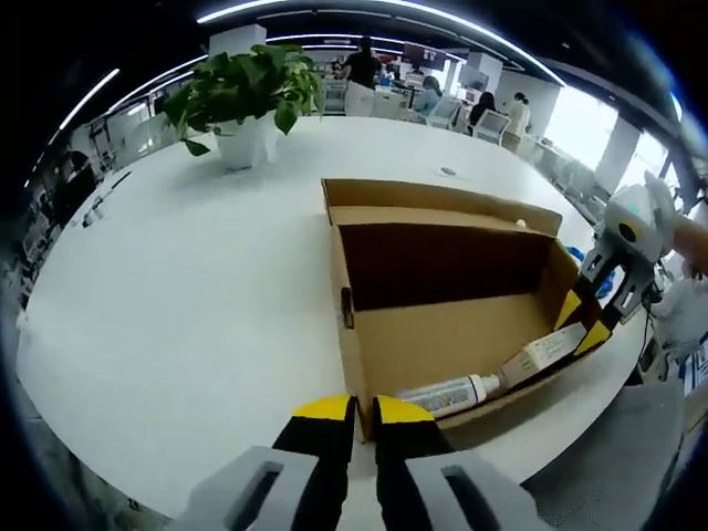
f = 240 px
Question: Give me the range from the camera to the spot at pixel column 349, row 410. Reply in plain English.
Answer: About 8.9 cm.

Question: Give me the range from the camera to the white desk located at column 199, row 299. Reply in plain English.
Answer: About 22.3 cm.

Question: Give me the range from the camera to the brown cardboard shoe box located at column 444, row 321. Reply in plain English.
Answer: About 23.7 cm.

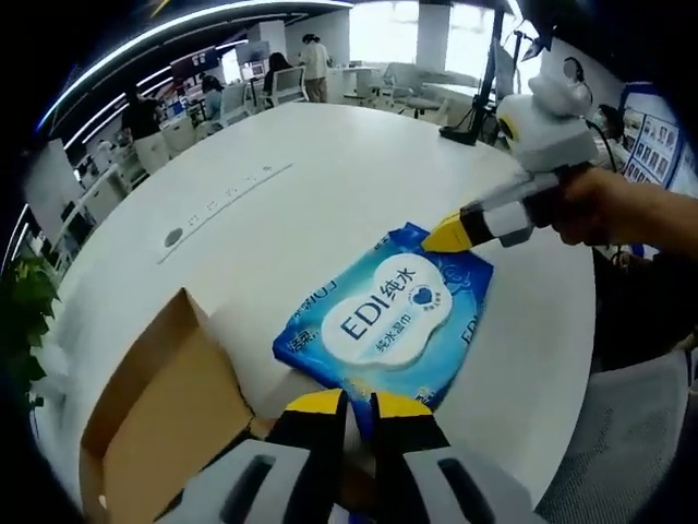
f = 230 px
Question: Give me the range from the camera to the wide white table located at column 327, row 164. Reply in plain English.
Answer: About 36.7 cm.

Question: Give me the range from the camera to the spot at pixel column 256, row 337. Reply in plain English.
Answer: About 19.8 cm.

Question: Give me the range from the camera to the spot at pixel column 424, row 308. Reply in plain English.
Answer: About 16.4 cm.

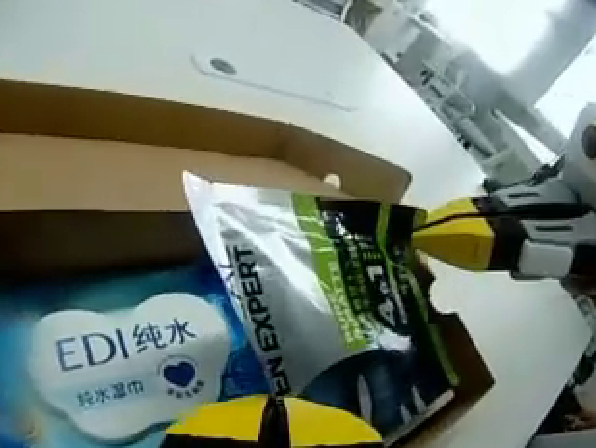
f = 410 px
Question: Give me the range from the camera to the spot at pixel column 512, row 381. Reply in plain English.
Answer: About 42.3 cm.

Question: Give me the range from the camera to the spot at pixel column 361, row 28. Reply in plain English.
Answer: About 334.2 cm.

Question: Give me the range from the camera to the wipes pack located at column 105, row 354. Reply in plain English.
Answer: About 17.7 cm.

